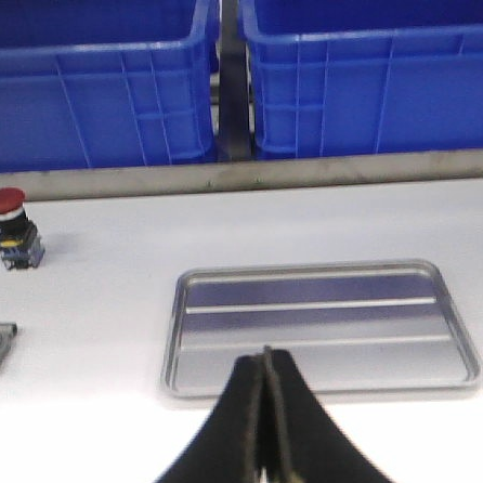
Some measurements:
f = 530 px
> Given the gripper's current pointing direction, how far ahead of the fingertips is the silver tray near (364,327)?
29.0 centimetres along the approach axis.
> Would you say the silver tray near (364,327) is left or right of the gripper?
Right, that's it.
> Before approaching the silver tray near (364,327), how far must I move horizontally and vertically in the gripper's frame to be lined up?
It's 8.5 centimetres right and 14.4 centimetres down in the gripper's frame.
